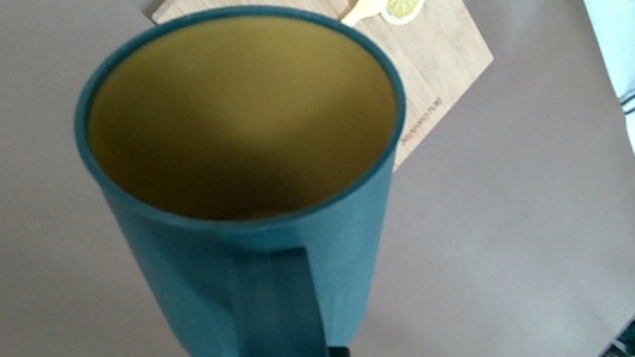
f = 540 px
The image puts the teal cup at a depth of 0.18 metres.
For the teal cup, the width is 0.07 metres.
The span of the teal cup along its longest direction is 0.10 metres.
